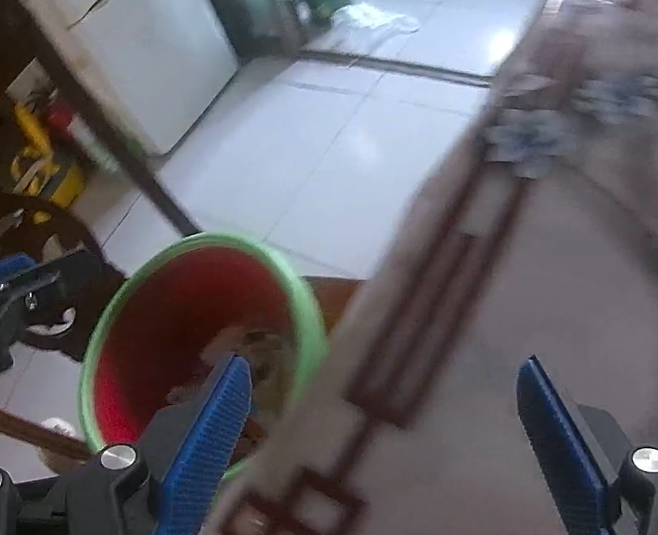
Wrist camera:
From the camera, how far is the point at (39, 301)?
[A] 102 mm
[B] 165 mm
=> B
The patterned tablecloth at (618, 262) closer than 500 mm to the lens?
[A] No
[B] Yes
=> B
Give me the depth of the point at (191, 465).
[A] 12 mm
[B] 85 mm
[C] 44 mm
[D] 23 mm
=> B
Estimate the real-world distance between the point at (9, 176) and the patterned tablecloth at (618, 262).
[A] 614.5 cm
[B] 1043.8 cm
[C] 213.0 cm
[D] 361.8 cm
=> C
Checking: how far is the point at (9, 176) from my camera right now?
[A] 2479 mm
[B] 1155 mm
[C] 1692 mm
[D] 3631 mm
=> C
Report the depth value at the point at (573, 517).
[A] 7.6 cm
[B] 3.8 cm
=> A
